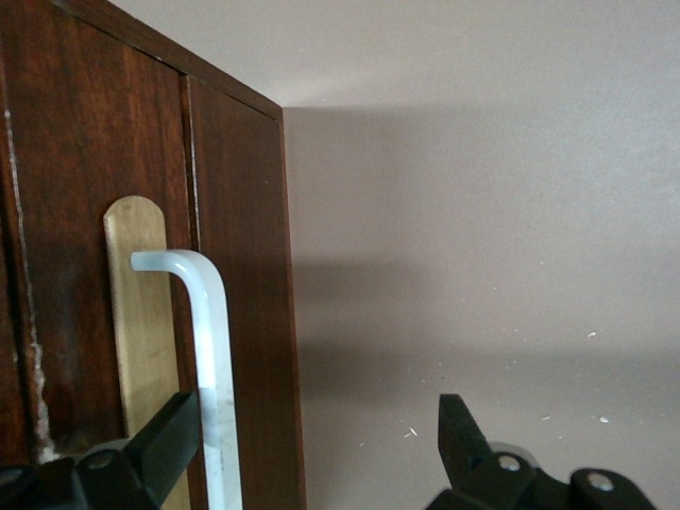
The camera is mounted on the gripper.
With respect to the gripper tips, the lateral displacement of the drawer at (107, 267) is 7.4 cm left.
